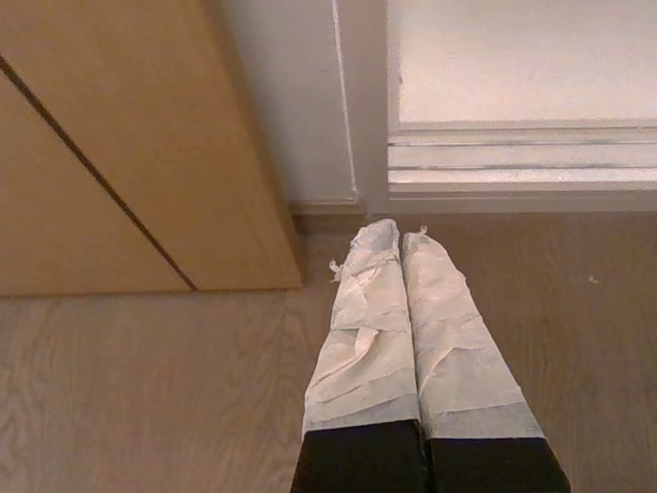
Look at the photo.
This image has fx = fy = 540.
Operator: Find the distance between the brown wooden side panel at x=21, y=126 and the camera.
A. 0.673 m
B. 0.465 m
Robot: B. 0.465 m
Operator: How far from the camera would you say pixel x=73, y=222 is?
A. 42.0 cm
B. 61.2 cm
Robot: B. 61.2 cm
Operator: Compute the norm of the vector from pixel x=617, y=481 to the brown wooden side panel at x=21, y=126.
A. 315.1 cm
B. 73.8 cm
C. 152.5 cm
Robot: B. 73.8 cm
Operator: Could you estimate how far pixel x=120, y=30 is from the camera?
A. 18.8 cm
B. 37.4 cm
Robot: B. 37.4 cm
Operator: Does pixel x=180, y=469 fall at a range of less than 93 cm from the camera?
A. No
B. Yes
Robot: B. Yes
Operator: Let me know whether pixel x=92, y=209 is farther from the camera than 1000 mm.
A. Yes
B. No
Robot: B. No
